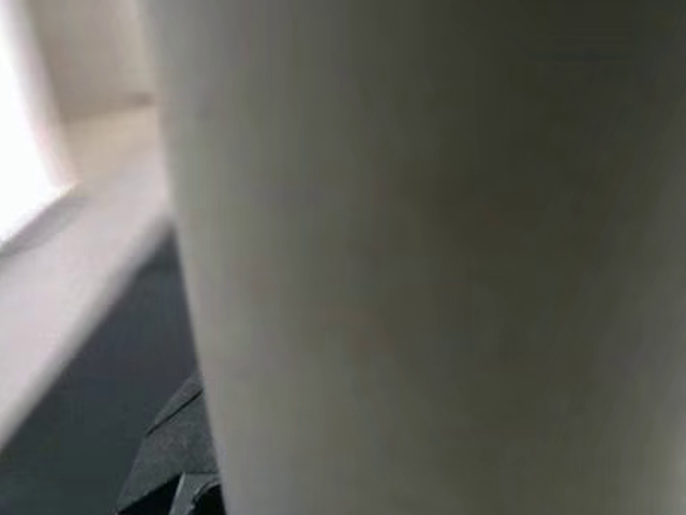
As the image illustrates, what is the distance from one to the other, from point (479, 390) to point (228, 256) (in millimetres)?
23

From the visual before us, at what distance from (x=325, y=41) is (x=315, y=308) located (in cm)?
2.1

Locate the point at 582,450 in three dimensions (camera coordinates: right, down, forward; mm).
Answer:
(21, 16, 52)

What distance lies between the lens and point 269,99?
4.3 cm

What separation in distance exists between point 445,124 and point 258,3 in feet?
0.05

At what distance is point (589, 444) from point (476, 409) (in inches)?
0.42

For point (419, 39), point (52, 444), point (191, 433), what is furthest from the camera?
point (52, 444)

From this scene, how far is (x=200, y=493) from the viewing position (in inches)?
2.57

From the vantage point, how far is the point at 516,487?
5.4 centimetres

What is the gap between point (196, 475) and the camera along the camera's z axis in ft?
0.22

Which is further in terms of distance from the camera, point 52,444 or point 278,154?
point 52,444

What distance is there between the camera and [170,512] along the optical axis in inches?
2.49

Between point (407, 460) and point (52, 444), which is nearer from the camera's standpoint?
point (407, 460)

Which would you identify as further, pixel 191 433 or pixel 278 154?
pixel 191 433

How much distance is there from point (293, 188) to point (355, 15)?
0.044 ft

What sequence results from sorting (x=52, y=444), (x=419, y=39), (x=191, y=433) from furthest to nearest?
(x=52, y=444), (x=191, y=433), (x=419, y=39)

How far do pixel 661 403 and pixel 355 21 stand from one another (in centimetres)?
4.0

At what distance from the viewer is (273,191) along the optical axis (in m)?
0.05

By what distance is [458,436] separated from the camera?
0.170ft

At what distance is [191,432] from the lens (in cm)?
7.2

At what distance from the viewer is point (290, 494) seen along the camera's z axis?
0.06m

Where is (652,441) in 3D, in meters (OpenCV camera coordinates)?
(0.027, 0.016, 0.054)

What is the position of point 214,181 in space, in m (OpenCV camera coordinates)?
(-0.010, -0.006, 0.049)
